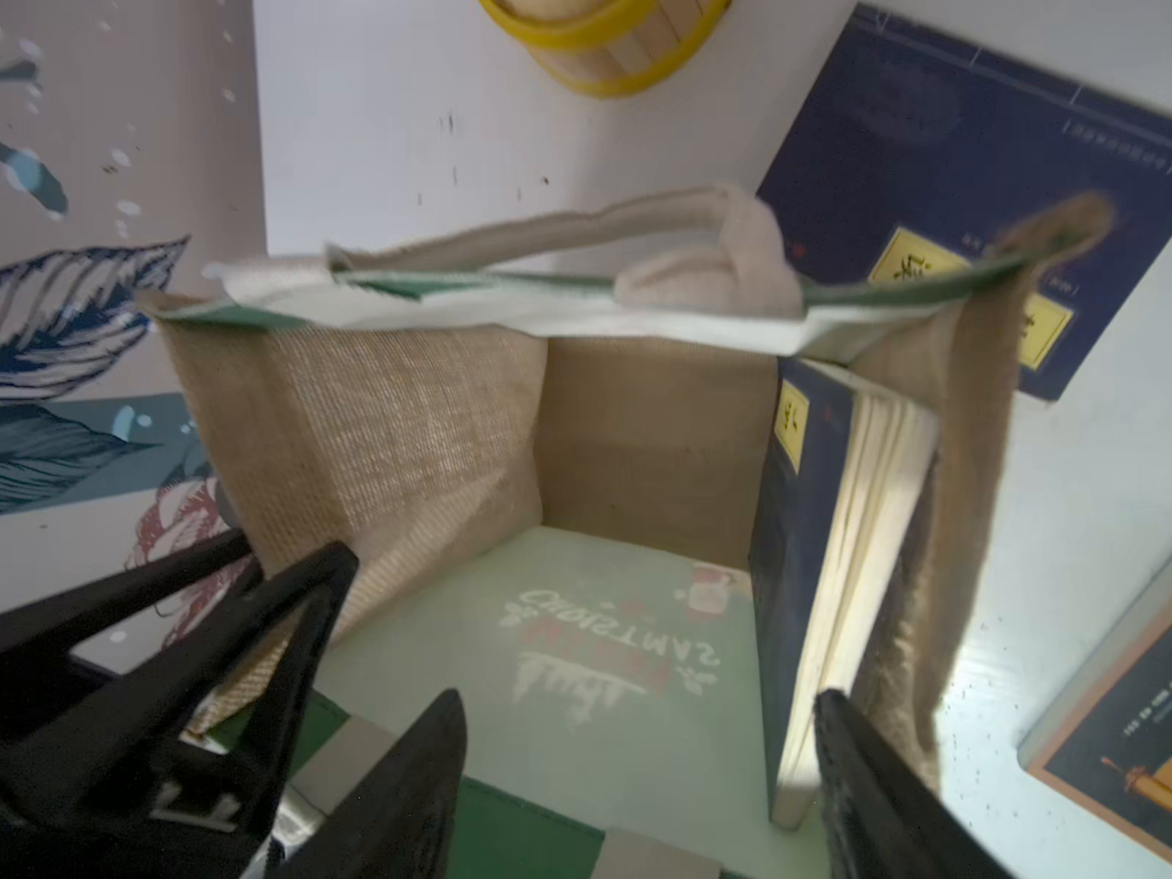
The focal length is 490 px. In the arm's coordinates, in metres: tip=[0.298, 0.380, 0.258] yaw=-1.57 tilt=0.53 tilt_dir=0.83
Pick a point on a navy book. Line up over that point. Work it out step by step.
Navy book: at (940, 138)
Where the gripper would land: (797, 477)
Offset right in the picture ~ 0.068 m
Offset up in the picture ~ 0.177 m
Picture right, in the arm's axes = (cos(yaw), sin(yaw)) = (cos(-1.57), sin(-1.57)) = (0.001, -1.000)
Picture up, in the arm's axes = (-sin(yaw), cos(yaw)) = (1.000, 0.001)
Move = offset right * picture right + offset up * picture up = 0.068 * (0.001, -1.000) + 0.177 * (1.000, 0.001) = (0.177, -0.068) m
New position = tip + move = (0.298, 0.380) + (0.177, -0.068) = (0.475, 0.312) m
Length of the move = sqrt(0.177**2 + (-0.068)**2) = 0.190 m
Lined up to begin with (within 0.02 m)? 0.190 >= 0.02, so no
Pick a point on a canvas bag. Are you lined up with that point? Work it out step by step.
Canvas bag: at (413, 444)
Where the gripper would land: (797, 477)
Offset right in the picture ~ -0.155 m
Offset up in the picture ~ 0.030 m
Picture right, in the arm's axes = (cos(yaw), sin(yaw)) = (cos(-1.57), sin(-1.57)) = (0.001, -1.000)
Picture up, in the arm's axes = (-sin(yaw), cos(yaw)) = (1.000, 0.001)
Move = offset right * picture right + offset up * picture up = -0.155 * (0.001, -1.000) + 0.030 * (1.000, 0.001) = (0.030, 0.155) m
New position = tip + move = (0.298, 0.380) + (0.030, 0.155) = (0.328, 0.535) m
Length of the move = sqrt(0.030**2 + 0.155**2) = 0.158 m
Lined up (within 0.02 m)? 0.158 >= 0.02, so no
